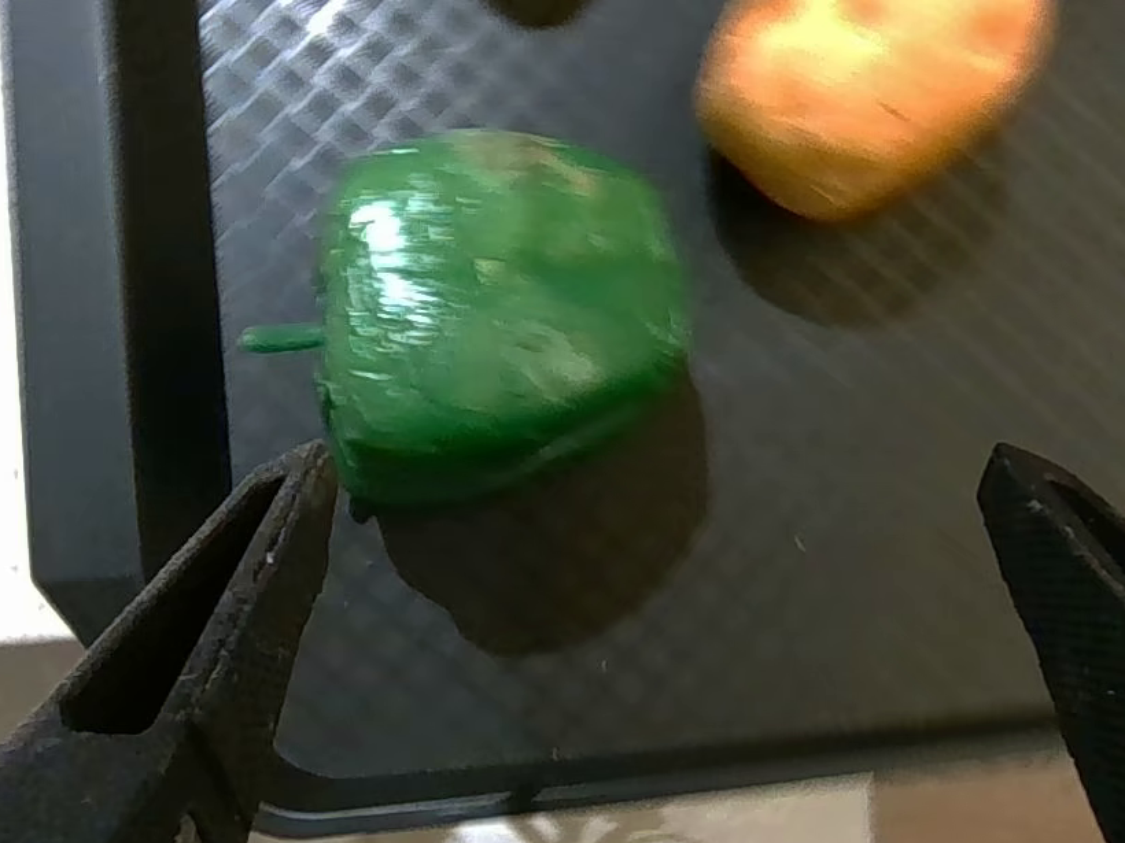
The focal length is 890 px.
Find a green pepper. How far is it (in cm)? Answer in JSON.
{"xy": [436, 385], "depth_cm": 16.3}
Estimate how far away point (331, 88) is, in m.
0.233
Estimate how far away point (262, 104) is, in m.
0.231
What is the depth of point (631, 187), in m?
0.184
